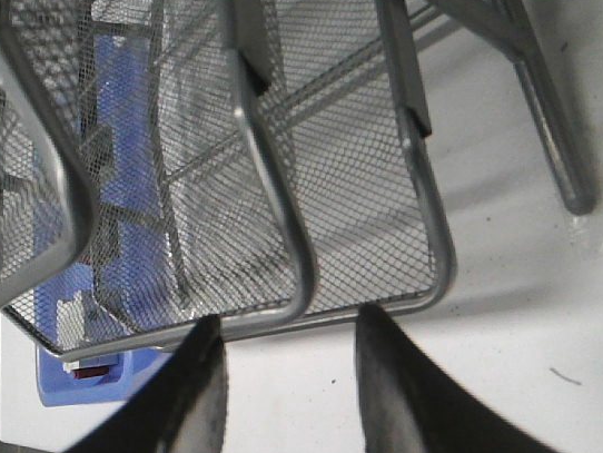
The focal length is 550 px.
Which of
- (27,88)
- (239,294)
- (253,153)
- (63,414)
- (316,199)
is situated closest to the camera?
(27,88)

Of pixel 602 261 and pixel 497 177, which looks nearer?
pixel 602 261

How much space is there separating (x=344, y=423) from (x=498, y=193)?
5.41 inches

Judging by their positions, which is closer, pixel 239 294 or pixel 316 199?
pixel 239 294

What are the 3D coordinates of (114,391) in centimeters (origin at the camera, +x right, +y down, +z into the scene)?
(-14.9, 13.0, 43.9)

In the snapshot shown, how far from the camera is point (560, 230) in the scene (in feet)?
0.659

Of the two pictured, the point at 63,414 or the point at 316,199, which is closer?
the point at 316,199

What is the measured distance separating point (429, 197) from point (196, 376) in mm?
101

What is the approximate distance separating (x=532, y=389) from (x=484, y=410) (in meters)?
0.148

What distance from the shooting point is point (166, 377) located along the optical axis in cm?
8.7

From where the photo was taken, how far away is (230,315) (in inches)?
6.84

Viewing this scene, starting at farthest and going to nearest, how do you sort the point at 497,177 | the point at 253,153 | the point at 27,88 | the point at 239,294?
1. the point at 497,177
2. the point at 239,294
3. the point at 253,153
4. the point at 27,88

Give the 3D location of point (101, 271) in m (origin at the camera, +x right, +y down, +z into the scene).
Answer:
(-0.117, 0.026, 0.320)

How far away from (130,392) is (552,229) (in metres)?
0.338

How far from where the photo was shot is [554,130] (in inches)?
7.64

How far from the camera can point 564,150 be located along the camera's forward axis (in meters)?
0.192

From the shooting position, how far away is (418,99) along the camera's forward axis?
0.523 ft

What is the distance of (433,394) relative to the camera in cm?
7.9

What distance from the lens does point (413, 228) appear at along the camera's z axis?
0.248m

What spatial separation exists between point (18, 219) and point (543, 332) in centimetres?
18.4

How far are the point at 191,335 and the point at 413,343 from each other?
1.57 inches

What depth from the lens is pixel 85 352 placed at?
27.5cm

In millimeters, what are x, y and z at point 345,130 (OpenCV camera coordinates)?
(22, -49, 279)
